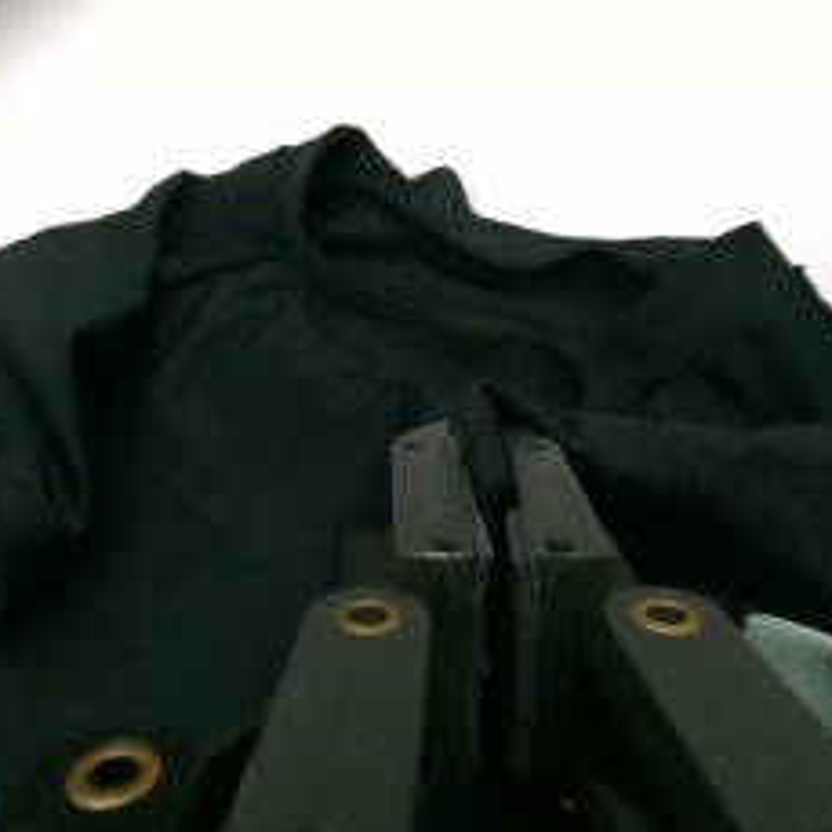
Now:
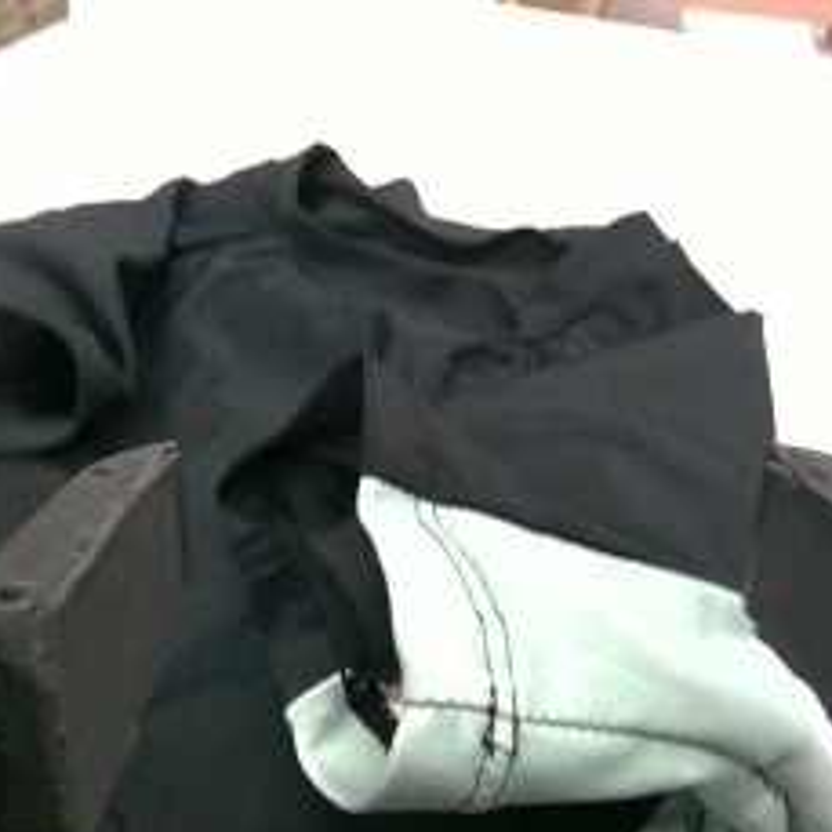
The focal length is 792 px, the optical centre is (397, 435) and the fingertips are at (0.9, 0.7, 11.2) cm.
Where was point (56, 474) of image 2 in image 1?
out of view
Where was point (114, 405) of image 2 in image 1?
[65, 550]
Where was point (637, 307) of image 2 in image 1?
[746, 370]
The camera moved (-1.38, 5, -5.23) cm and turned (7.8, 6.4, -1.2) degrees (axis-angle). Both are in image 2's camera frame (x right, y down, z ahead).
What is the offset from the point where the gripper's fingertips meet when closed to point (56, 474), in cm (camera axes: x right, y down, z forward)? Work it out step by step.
Match in image 1: out of view, so can't triangulate
Depth by eye ≈ 17.9 cm
Right of the camera = (x - centre x) * depth / focal length = (56 - 397) * 17.9 / 792 = -7.7 cm
Down from the camera = (y - centre y) * depth / focal length = (474 - 435) * 17.9 / 792 = 0.9 cm
From the fingertips = (right, down, depth) - fingertips = (-7.7, 0.9, 17.9) - (0.9, 0.7, 11.2) = (-8.6, 0.2, 6.7) cm
Would the fingertips close on that exact spot? no
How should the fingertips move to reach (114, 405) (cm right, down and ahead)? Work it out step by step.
Match in image 1: (65, 550)
Lens distortion: small
With the camera's turn undone = (65, 550) rotated by (-7.8, -6.4, 1.2) degrees = (-61, 664)
Disparity in y = 664 - 405 = 259 px
Pixels from centre = 664 - 435 = 229 px
Depth = (focal length * move down - pixels from centre * move ahead) / disparity = (792 * 5 - 229 * (-5.23)) / 259 = (3960 - (-1197.67)) / 259 = 5157.67 / 259 = 19.9 cm
Right of the camera = (x - centre x) * depth / focal length = (114 - 397) * 19.9 / 792 = -7.1 cm
Down from the camera = (y - centre y) * depth / focal length = (405 - 435) * 19.9 / 792 = -0.8 cm
From the fingertips = (right, down, depth) - fingertips = (-7.1, -0.8, 19.9) - (0.9, 0.7, 11.2) = (-8.0, -1.5, 8.7) cm
Would the fingertips close on that exact spot? no
